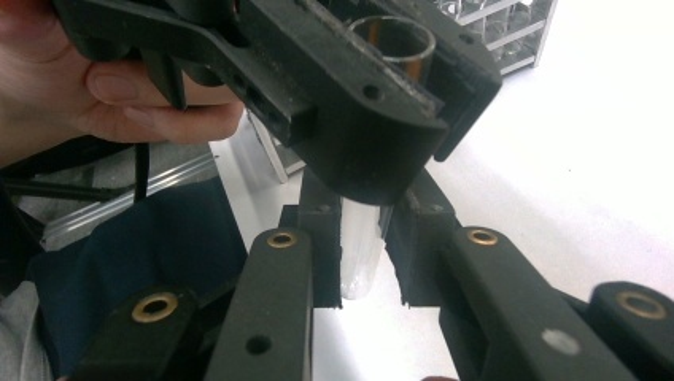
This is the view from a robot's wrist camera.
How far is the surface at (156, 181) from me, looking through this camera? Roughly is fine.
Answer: About 122 cm
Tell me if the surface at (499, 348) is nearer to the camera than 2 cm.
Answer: Nope
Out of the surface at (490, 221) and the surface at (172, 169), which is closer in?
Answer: The surface at (490, 221)
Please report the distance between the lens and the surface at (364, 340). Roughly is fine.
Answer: About 18 cm
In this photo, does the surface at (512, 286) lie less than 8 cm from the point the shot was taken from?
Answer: Yep
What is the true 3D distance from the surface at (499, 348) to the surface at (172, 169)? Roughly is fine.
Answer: About 135 cm
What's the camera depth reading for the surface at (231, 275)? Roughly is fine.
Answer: About 28 cm
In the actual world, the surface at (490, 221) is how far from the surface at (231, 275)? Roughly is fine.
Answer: About 20 cm
